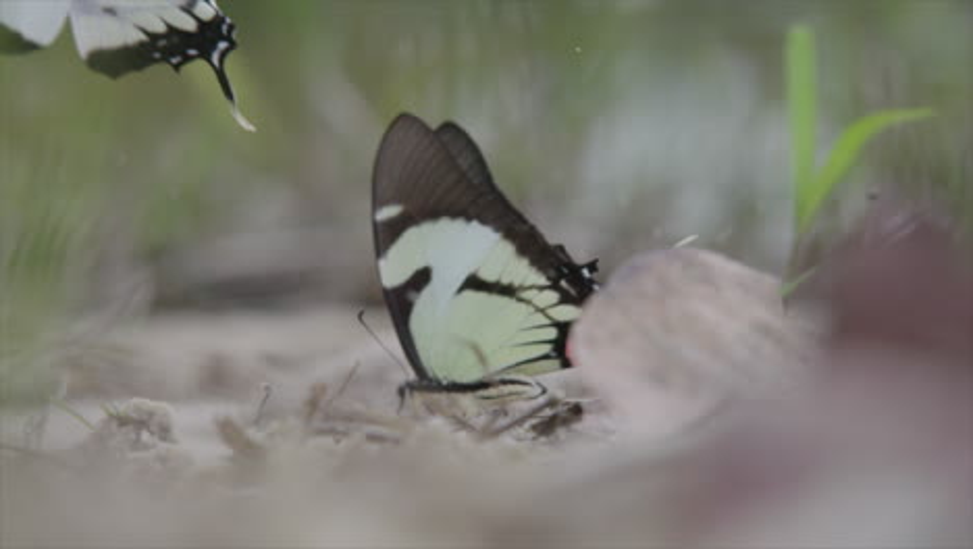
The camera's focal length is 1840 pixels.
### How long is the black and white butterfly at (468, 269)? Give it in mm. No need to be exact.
45

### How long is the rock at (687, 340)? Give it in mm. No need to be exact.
28

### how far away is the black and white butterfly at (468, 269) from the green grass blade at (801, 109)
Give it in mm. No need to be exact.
66

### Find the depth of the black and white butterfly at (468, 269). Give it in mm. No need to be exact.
267

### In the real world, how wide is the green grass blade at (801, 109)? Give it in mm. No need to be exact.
4

